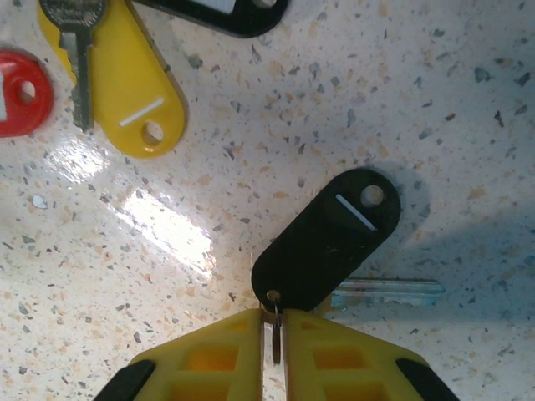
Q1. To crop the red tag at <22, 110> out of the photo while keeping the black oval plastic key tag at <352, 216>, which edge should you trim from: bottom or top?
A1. top

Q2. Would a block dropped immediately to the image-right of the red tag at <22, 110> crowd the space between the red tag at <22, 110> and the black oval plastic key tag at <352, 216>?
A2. yes

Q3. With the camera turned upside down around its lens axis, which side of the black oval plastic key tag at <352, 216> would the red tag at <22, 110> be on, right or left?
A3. right

